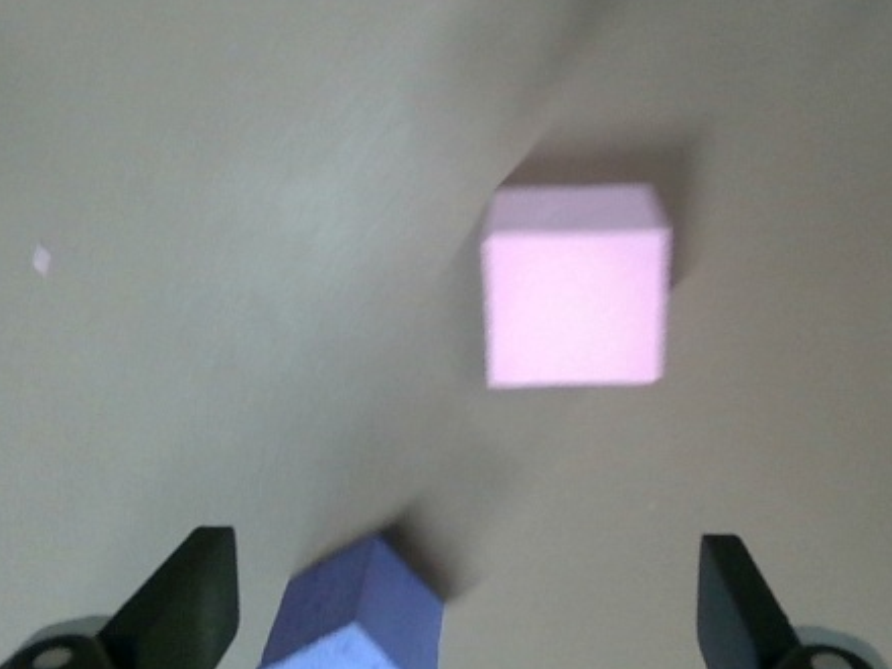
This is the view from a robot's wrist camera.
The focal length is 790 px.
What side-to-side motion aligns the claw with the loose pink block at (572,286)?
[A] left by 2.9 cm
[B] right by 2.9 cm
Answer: B
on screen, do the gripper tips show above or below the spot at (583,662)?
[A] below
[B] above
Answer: B
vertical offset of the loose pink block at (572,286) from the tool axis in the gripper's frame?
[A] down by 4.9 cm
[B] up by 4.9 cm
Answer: B
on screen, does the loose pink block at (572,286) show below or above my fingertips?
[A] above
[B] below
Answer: A
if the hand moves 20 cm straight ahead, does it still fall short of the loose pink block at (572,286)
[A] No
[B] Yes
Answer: A
